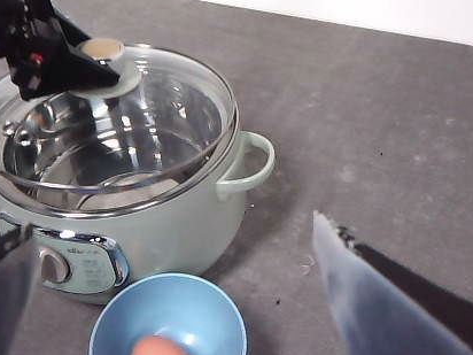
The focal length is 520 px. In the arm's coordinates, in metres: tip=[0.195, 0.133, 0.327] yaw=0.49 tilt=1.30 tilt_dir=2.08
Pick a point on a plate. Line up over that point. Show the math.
Plate: pixel (110, 340)
Going straight down, the gripper lands: below the picture
Gap right in the picture: about -0.068 m
Gap up in the picture: about 0.144 m
Picture right, in the arm's axes = (cos(yaw), sin(yaw)) = (cos(0.49), sin(0.49)) = (0.882, 0.471)
Picture up, in the arm's axes = (-sin(yaw), cos(yaw)) = (-0.471, 0.882)
Move = gap right * picture right + gap up * picture up = -0.068 * (0.882, 0.471) + 0.144 * (-0.471, 0.882) = (-0.128, 0.095) m
New position = tip + move = (0.195, 0.133) + (-0.128, 0.095) = (0.067, 0.228) m
Length of the move = sqrt((-0.128)^2 + 0.095^2) = 0.159 m
Lined up already (within 0.02 m)? 0.159 >= 0.02, so no
